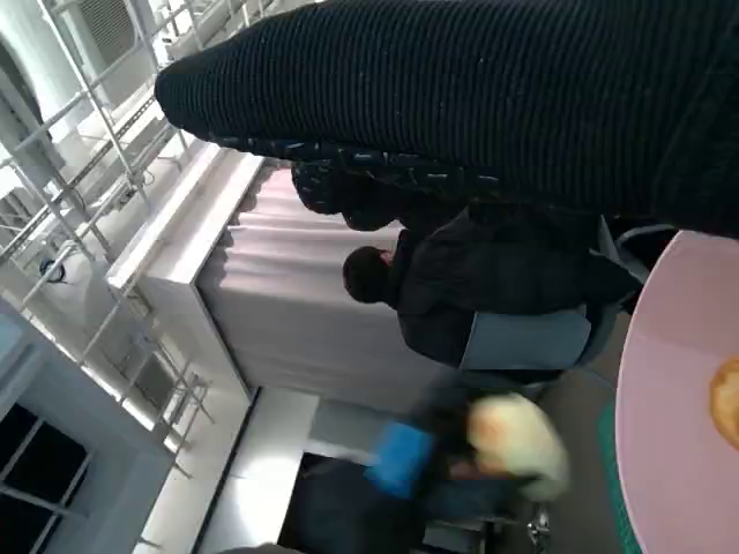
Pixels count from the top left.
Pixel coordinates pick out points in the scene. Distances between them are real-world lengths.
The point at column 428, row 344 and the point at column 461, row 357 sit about 83 millimeters from each other.
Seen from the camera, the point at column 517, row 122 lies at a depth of 66 millimeters.
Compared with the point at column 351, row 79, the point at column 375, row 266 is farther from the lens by 1186 millimeters.
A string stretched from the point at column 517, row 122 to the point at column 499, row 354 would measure 1083 millimeters.
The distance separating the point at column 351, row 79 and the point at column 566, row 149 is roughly 34 millimeters.
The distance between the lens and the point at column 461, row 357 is 1086 millimeters.
